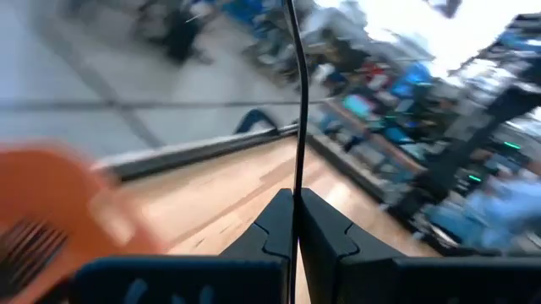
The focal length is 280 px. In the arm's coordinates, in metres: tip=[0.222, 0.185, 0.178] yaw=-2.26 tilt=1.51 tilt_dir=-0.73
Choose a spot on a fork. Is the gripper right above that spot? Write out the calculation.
Fork: pixel (32, 241)
Where the gripper would land: below the image
Offset right in the image: about -0.129 m
Offset up in the image: about 0.071 m
Image right, in the arm's axes = (cos(yaw), sin(yaw)) = (cos(-2.26), sin(-2.26)) = (-0.636, -0.772)
Image up, in the arm's axes = (-sin(yaw), cos(yaw)) = (0.772, -0.636)
Move = offset right * image right + offset up * image up = -0.129 * (-0.636, -0.772) + 0.071 * (0.772, -0.636) = (0.137, 0.054) m
Target = tip + move = (0.222, 0.185) + (0.137, 0.054) = (0.359, 0.239) m
Distance to move = sqrt(0.137^2 + 0.054^2) = 0.147 m
Lined up (within 0.02 m)? 0.147 >= 0.02, so no
